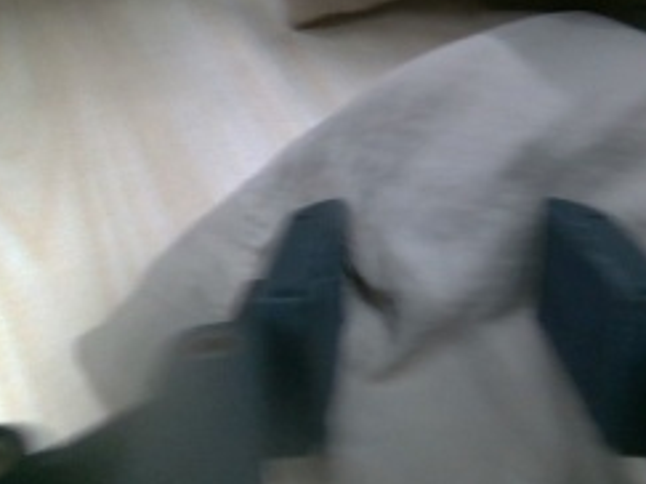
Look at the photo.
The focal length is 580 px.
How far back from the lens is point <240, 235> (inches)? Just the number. 4.2
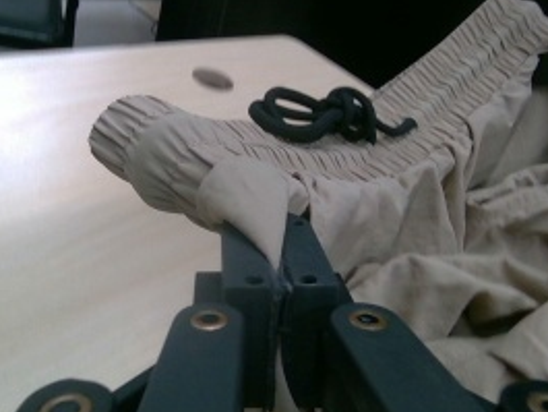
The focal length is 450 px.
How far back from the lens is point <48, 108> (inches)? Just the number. 14.2
